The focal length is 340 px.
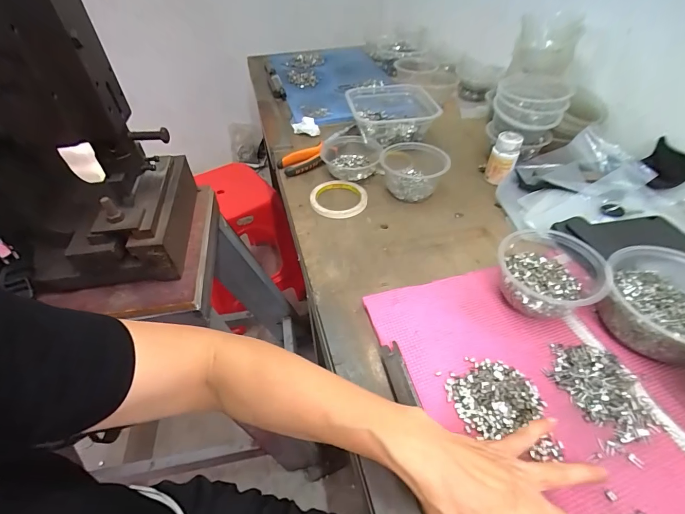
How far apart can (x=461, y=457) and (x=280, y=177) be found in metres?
0.54

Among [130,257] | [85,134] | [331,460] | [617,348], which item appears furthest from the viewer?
[331,460]

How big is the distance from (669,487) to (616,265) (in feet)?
0.74

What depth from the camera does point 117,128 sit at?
43.9cm

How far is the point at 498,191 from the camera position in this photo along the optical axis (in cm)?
59.1

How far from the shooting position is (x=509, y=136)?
577 mm

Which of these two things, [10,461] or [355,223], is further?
[355,223]

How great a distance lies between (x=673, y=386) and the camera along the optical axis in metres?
0.35

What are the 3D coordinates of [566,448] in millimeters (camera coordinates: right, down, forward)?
(206, 176, 312)

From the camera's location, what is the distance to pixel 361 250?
0.50 metres

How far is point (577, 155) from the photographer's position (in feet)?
1.99

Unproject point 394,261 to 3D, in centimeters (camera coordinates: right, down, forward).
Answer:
(7.5, 0.7, 49.4)

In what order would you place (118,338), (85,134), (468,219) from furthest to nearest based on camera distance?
(468,219), (85,134), (118,338)

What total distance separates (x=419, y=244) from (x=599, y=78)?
20.86 inches

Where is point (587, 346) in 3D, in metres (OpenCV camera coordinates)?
(0.272, 0.099, 0.377)

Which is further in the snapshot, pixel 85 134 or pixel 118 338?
pixel 85 134

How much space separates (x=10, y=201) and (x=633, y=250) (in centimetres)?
77.0

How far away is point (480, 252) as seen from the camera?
0.50 metres

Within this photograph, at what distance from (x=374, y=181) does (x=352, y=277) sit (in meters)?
0.23

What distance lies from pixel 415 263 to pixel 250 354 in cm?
27.6

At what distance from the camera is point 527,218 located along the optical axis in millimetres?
530

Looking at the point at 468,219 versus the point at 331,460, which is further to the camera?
the point at 331,460

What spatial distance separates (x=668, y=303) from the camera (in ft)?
1.28
